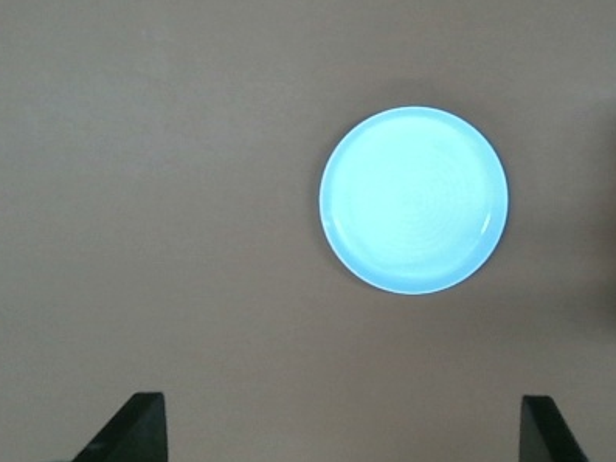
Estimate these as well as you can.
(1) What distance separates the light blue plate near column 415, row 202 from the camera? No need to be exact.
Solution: about 60 cm
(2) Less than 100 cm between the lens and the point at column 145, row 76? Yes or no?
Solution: yes
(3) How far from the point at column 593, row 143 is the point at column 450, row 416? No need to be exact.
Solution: about 32 cm
